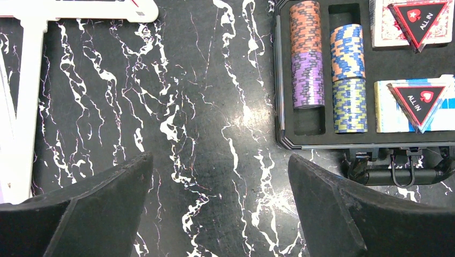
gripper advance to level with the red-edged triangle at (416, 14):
20.4 cm
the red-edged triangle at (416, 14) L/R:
right
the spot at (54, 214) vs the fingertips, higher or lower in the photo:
lower
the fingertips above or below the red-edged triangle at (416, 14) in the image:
below
